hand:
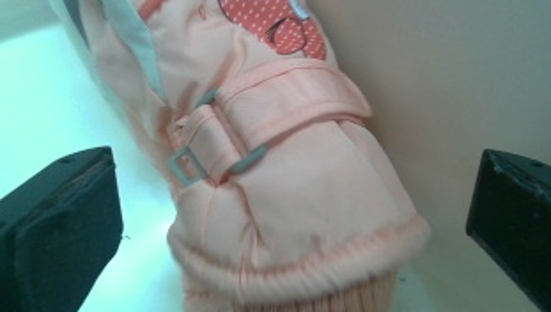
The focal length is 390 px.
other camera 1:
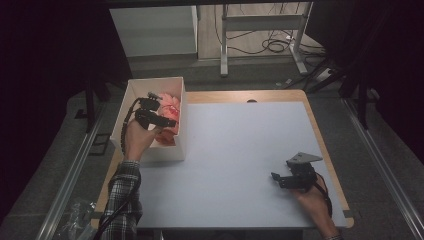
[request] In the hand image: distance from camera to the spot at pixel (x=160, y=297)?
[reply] roughly 189 millimetres
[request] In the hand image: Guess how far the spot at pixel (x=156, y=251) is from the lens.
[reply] roughly 195 millimetres
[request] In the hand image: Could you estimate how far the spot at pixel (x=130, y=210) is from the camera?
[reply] roughly 199 millimetres
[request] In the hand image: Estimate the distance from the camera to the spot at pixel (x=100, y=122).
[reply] roughly 213 millimetres
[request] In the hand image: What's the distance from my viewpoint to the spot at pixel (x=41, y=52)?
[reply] roughly 223 millimetres
